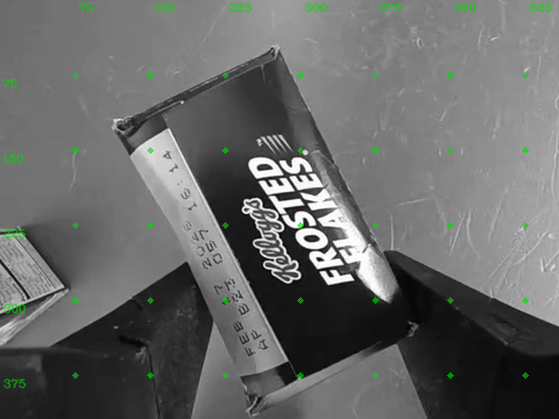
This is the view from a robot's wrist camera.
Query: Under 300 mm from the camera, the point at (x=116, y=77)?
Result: yes
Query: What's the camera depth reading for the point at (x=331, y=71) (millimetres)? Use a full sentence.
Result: Relative to the camera, the point at (x=331, y=71) sits at a depth of 207 mm.
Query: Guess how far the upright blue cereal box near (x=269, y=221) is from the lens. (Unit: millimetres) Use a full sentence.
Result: Along the camera's viewing axis, the upright blue cereal box near (x=269, y=221) is 81 mm out.
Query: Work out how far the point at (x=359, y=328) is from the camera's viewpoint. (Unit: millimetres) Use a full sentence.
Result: Along the camera's viewing axis, the point at (x=359, y=328) is 82 mm out.
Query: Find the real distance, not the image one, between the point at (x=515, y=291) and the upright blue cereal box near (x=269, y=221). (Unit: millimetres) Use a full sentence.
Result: The direct distance between the point at (x=515, y=291) and the upright blue cereal box near (x=269, y=221) works out to 187 mm.
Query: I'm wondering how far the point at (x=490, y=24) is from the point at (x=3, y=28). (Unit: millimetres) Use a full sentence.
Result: The straight-line distance between the point at (x=3, y=28) and the point at (x=490, y=24) is 267 mm.
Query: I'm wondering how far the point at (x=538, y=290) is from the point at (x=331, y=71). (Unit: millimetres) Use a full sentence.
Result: distance from the point at (x=331, y=71) to the point at (x=538, y=290) is roughly 165 mm
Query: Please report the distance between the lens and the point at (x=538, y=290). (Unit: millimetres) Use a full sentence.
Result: The point at (x=538, y=290) sits 208 mm from the camera.
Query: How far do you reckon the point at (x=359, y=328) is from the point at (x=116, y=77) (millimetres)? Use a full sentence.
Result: The point at (x=116, y=77) lies at a distance from the point at (x=359, y=328) of about 186 mm.
